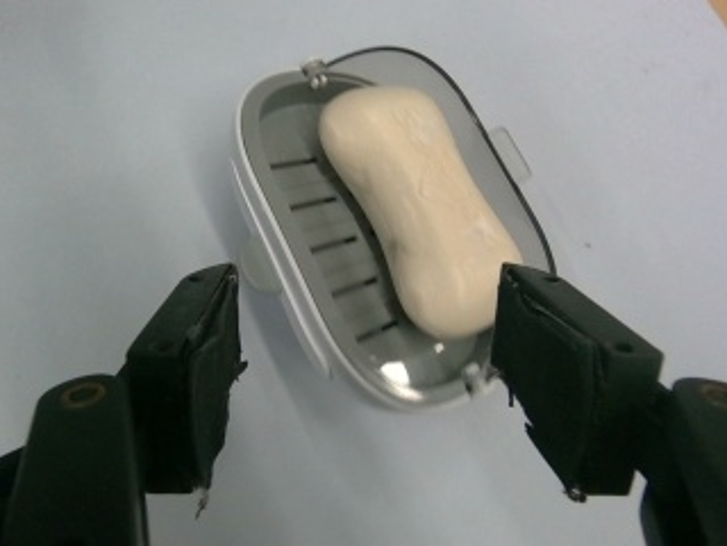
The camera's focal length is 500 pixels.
1. Before I do anything, I need to know how wide the soap at (x=389, y=144) is.
1.4 inches
2. How much does the soap at (x=389, y=144) measure along its longest side?
3.5 inches
3. Along the viewing direction, how far away is the soap at (x=389, y=144)?
6.3 inches
